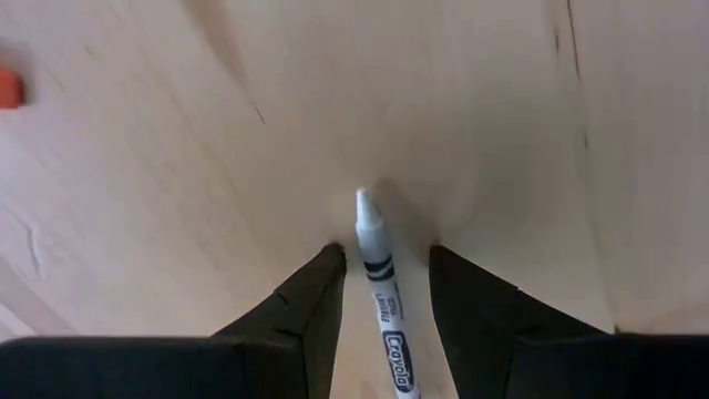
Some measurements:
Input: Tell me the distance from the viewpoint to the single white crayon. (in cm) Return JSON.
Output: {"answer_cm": 10.5}
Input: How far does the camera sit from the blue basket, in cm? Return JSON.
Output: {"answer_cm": null}
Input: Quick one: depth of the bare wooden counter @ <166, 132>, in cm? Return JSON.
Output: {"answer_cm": 8.9}
